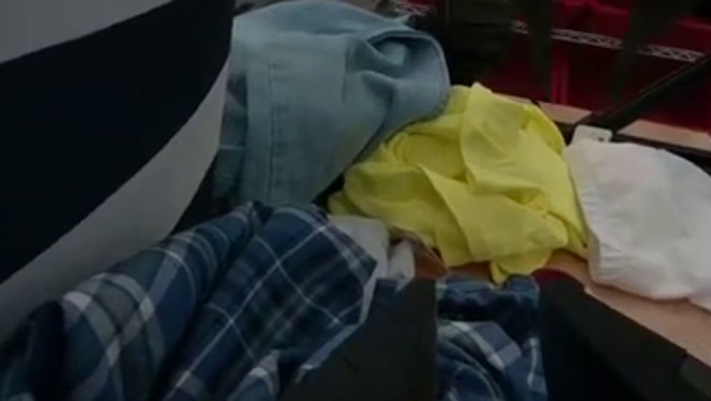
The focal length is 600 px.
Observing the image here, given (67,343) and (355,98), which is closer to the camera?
(67,343)

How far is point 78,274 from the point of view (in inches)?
8.60

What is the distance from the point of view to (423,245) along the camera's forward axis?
0.448 metres

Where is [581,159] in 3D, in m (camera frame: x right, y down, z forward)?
(0.203, -0.037, 0.512)

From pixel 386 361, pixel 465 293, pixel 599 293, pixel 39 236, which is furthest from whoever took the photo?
pixel 599 293

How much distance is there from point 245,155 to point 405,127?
130mm

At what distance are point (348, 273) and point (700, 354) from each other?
0.971ft

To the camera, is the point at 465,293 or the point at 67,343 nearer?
the point at 67,343

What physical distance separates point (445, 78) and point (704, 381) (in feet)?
1.489

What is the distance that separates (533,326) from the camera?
0.237 m

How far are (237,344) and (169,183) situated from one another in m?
0.097

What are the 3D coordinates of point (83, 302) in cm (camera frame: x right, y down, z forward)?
(-6.6, 2.5, 15.5)

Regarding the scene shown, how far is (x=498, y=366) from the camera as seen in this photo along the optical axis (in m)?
0.208

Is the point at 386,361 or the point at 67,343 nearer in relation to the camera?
the point at 386,361

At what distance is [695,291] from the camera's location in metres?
0.436

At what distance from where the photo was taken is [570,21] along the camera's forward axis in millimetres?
1889

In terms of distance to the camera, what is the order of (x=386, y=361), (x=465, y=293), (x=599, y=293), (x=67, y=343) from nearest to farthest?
(x=386, y=361), (x=67, y=343), (x=465, y=293), (x=599, y=293)

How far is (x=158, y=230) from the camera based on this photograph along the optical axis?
282 millimetres

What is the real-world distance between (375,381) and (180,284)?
146mm

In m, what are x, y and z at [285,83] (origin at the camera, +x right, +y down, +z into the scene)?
(-0.049, -0.085, 0.448)

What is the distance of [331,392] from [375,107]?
419 millimetres

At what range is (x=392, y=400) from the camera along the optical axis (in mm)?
63

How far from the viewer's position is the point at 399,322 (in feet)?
0.278
